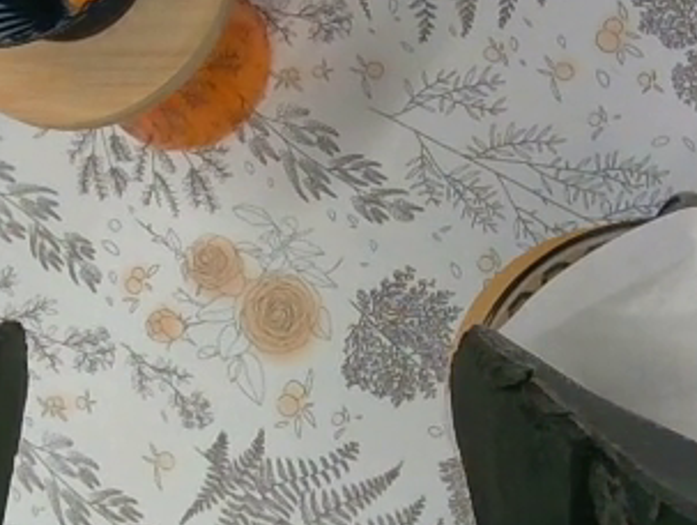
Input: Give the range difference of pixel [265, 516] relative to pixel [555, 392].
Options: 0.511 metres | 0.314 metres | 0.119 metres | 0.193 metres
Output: 0.314 metres
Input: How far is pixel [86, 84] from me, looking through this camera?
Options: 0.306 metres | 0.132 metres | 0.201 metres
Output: 0.306 metres
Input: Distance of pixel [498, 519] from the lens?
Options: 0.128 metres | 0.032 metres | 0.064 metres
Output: 0.128 metres
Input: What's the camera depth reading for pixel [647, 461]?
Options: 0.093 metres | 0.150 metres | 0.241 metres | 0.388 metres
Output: 0.093 metres
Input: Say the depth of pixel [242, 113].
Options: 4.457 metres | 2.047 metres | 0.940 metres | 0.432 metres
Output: 0.432 metres
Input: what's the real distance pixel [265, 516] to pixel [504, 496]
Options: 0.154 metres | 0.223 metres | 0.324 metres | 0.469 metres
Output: 0.324 metres
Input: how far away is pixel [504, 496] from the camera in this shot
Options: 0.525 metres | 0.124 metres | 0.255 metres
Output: 0.124 metres
